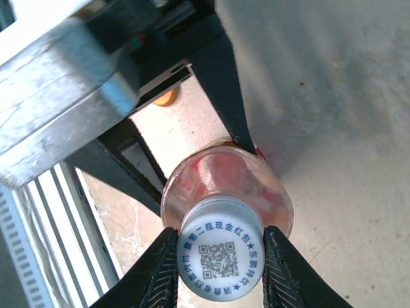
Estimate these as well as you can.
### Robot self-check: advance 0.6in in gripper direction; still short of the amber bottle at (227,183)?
yes

